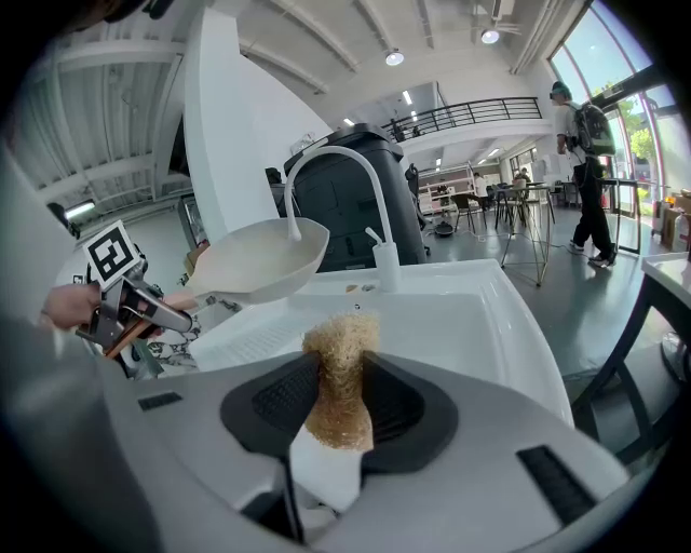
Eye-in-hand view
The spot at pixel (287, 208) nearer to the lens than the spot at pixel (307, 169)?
Yes
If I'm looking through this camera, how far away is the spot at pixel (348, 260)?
0.774 meters
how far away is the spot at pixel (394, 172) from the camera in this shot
0.610 meters
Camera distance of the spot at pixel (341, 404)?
0.094 meters
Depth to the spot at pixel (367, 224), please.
0.667 meters
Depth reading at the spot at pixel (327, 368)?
0.102 meters
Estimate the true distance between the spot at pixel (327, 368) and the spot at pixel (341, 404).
0.028 meters
